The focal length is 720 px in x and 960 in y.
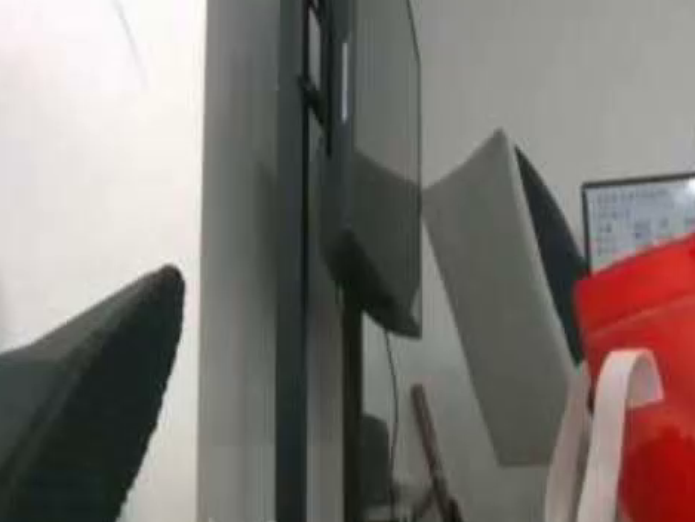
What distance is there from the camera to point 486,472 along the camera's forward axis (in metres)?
2.93

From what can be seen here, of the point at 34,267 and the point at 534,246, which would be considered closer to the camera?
the point at 34,267

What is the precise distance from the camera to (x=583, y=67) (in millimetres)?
2952

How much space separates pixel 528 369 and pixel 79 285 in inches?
47.48

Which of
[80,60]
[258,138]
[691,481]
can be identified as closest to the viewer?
[691,481]

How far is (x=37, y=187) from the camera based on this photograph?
1.08 meters

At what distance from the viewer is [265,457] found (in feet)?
3.95

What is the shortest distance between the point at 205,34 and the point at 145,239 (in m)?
0.23

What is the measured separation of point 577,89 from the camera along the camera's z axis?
2945 mm

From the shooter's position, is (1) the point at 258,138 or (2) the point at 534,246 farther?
(2) the point at 534,246

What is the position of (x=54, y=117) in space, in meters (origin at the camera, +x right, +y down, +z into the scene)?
(-0.416, -0.153, 1.089)

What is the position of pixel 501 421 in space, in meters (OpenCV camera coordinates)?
(0.456, 0.354, 2.054)

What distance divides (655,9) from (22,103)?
8.496 feet

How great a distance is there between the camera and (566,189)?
2.90m

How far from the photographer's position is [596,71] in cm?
293.3

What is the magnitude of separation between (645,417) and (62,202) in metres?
0.92

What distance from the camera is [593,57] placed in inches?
115.95

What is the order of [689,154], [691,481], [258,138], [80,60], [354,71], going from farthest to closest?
[689,154] → [258,138] → [80,60] → [354,71] → [691,481]

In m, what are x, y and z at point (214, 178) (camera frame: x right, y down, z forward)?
(-0.187, -0.088, 1.069)

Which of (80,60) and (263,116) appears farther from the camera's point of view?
(263,116)

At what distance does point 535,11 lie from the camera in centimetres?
305.4

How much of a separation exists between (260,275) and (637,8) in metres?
2.33

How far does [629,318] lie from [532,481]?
8.890 feet
